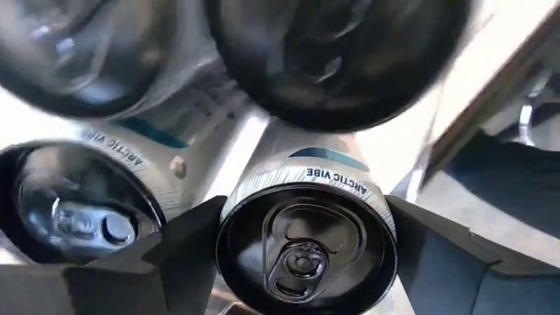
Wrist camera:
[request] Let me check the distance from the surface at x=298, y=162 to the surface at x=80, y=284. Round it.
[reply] 6 cm.
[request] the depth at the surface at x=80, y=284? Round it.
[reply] 4 cm.
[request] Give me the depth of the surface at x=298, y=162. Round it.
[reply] 9 cm.
